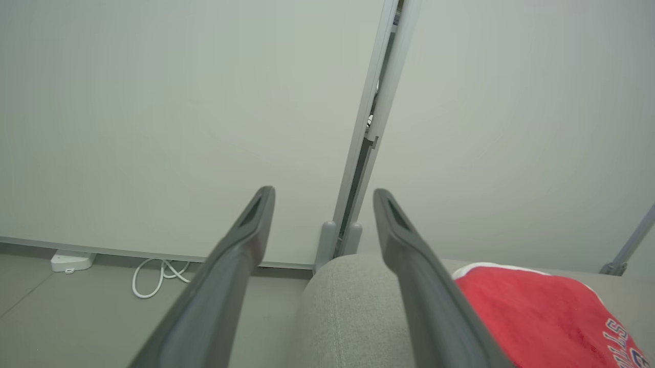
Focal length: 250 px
[request] Let me know the depth of the point at column 472, row 103.
[reply] 61.3 centimeters
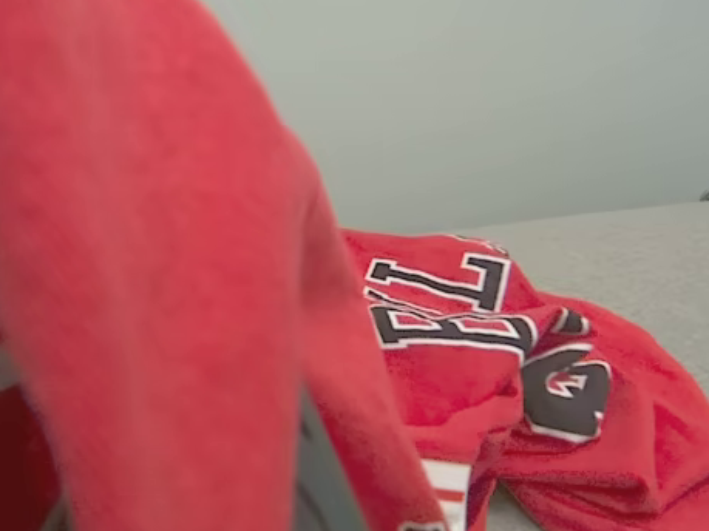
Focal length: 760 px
[request] Let me know the depth of the point at column 617, row 56.
[reply] 104.3 centimeters
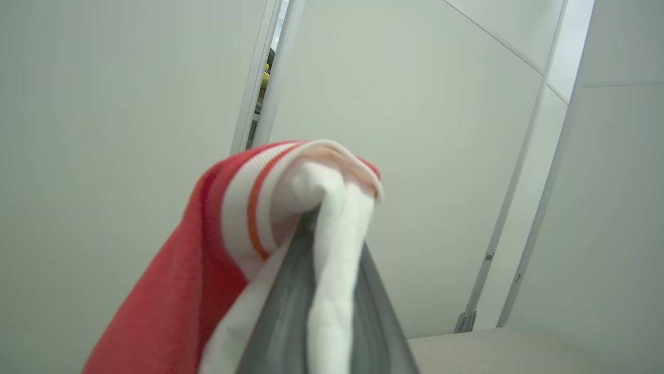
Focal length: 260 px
[request] Let me know the depth of the point at column 241, row 86.
[reply] 54.8 centimeters
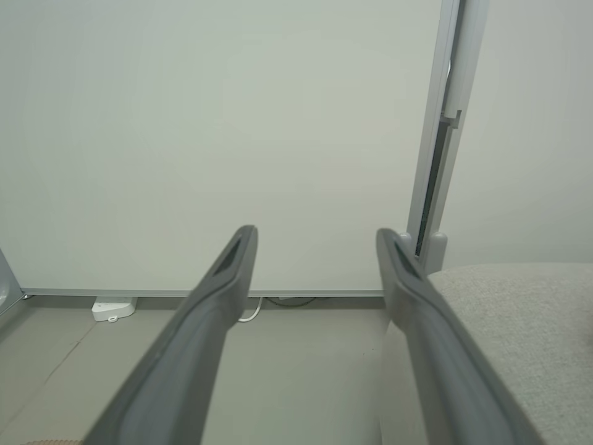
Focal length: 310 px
[request] Let me know the depth of the point at column 8, row 256.
[reply] 73.4 centimeters
